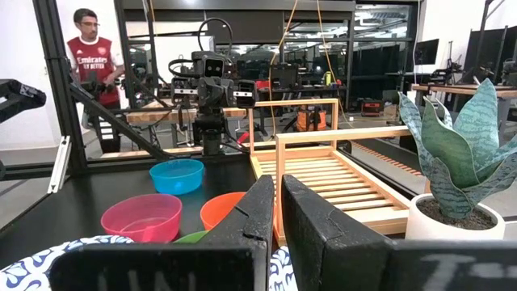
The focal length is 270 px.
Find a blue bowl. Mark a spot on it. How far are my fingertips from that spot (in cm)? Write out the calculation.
Where the fingertips would meet: at (283, 189), depth ≈ 10.9 cm
Blue bowl: at (182, 183), depth ≈ 55.3 cm
Ahead = object depth - fingertip depth = 55.3 - 10.9 = 44.4 cm
Right of the fingertips ≈ -16.8 cm
Down from the fingertips ≈ 6.3 cm
Distance = √(ahead² + right² + down²) = √(44.4² + (-16.8)² + 6.3²) = 47.9 cm
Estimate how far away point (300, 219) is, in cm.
7.6
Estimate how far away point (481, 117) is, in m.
0.32
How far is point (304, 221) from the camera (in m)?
0.07
